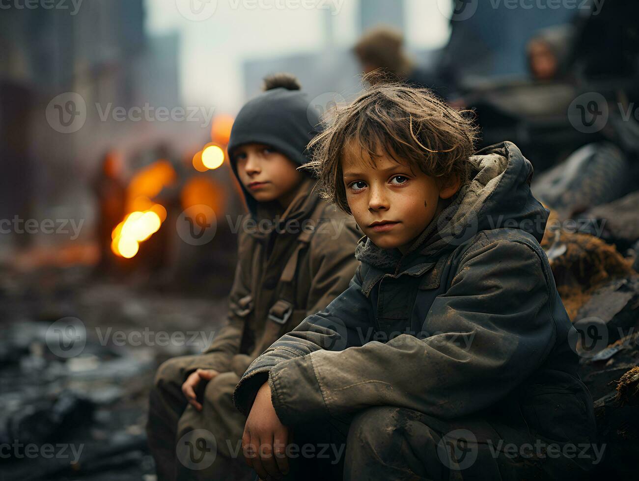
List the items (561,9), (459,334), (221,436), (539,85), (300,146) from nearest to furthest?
(459,334) < (221,436) < (300,146) < (539,85) < (561,9)

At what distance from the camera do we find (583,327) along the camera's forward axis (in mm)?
2762

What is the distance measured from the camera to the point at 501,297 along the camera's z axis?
1.56m

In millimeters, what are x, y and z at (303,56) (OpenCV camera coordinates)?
(-492, -5758, 18203)

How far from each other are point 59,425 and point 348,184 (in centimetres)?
324

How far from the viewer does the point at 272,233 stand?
2.76m

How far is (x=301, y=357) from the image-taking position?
1665 millimetres

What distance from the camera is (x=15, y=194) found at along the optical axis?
14234mm

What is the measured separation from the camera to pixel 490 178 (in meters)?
1.81

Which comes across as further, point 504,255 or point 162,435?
point 162,435

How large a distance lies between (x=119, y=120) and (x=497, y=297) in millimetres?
15365

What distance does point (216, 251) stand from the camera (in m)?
10.2

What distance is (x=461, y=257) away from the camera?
1.70 meters

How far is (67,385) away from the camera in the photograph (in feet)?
17.4

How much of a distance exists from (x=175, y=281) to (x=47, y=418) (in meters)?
6.35

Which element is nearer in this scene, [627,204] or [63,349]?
[627,204]

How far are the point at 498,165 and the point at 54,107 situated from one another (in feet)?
50.4

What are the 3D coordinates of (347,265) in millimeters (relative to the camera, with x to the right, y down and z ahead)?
(124, 108, 2521)

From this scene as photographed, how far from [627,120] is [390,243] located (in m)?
4.21

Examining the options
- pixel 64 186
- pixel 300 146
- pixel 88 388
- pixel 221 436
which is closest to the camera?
pixel 221 436

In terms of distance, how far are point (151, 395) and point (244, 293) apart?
0.65 m

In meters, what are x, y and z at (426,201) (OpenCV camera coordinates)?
(0.33, -0.12, 1.77)

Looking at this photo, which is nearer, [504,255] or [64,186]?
[504,255]
